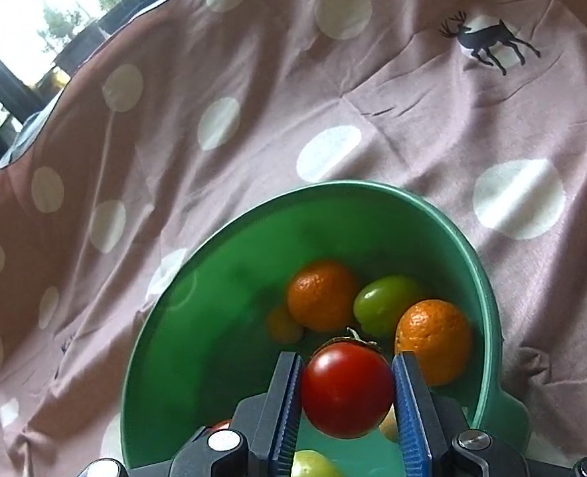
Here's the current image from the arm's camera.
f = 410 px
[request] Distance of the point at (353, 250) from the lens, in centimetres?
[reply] I'd say 24.6 centimetres.
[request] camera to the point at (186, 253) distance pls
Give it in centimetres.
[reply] 41.0 centimetres from the camera.
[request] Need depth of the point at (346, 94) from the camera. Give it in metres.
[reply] Around 0.413 metres.
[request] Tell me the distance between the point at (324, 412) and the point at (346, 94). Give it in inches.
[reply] Best guess: 14.6 inches.
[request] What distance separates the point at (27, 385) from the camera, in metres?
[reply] Around 0.488 metres.
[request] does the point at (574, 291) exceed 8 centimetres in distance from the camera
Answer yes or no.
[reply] Yes
